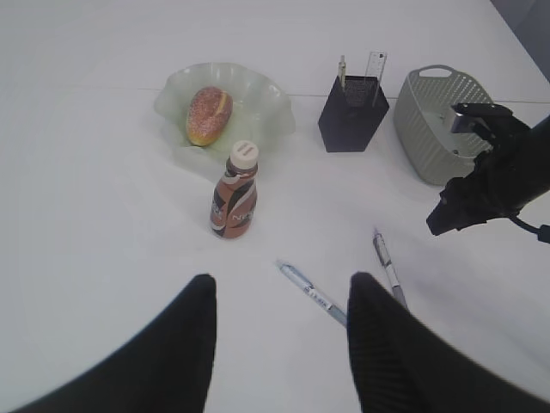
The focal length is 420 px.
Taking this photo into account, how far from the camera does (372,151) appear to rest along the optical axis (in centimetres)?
74.6

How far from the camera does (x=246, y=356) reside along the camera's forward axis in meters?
0.510

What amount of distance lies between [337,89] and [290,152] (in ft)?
0.417

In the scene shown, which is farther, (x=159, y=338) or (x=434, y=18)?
(x=434, y=18)

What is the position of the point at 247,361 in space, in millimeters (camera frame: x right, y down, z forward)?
(-34, 201, 507)

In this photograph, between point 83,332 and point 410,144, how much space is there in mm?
569

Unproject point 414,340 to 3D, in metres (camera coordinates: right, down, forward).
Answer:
(0.027, 0.029, 0.083)

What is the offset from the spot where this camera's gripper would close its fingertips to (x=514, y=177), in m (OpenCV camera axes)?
(0.234, -0.047, 0.301)

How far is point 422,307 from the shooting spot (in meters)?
0.592

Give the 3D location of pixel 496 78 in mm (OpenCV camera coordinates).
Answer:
(489, -253, 947)

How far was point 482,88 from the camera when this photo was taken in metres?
0.771

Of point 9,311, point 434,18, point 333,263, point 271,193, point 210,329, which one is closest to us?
point 210,329

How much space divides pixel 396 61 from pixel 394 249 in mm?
463

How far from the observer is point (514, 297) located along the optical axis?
63.2cm

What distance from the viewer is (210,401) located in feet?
1.560

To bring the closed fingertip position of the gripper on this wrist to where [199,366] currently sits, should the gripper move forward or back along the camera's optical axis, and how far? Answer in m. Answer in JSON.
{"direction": "back", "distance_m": 0.022}

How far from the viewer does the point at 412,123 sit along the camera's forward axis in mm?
723

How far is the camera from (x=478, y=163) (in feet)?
1.540

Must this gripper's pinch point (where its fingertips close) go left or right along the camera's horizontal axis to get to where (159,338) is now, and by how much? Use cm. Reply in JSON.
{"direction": "left", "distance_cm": 2.5}

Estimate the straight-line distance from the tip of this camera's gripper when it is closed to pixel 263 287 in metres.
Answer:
0.453

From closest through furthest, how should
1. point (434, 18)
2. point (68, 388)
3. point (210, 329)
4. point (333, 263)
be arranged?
1. point (68, 388)
2. point (210, 329)
3. point (333, 263)
4. point (434, 18)

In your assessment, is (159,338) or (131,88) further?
(131,88)

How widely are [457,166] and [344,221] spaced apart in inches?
7.99

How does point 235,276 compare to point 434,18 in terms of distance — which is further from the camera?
point 434,18

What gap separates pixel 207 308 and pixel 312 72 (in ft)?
2.573

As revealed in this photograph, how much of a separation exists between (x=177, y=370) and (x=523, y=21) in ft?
5.283

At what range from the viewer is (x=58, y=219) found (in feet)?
1.842
